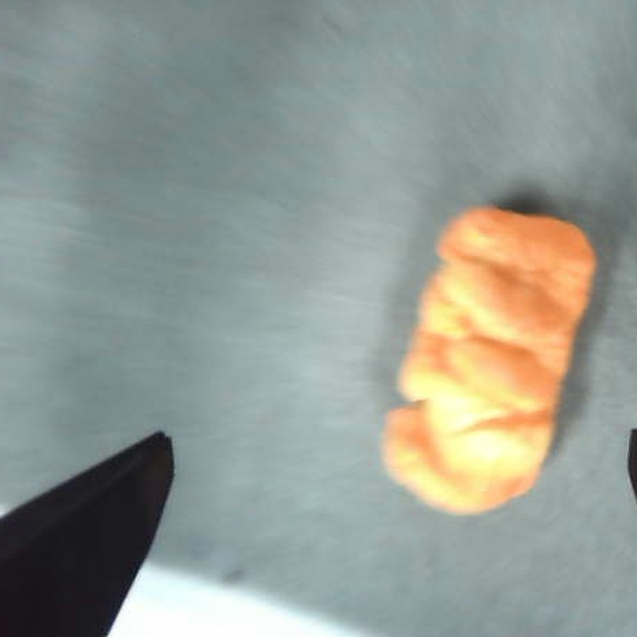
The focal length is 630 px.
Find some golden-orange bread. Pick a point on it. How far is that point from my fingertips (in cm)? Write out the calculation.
Where the fingertips would meet: at (405, 450), depth ≈ 12.3 cm
Golden-orange bread: at (487, 363), depth ≈ 21.5 cm
Forward = object depth - fingertip depth = 21.5 - 12.3 = 9.2 cm
Right of the fingertips ≈ 2.9 cm
Down from the fingertips ≈ -0.8 cm
Distance = sqrt(forward^2 + right^2 + down^2) = sqrt(9.2^2 + 2.9^2 + (-0.8)^2) = 9.7 cm
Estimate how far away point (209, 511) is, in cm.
29.8
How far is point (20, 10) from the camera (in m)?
0.36
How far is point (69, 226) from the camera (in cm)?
33.6
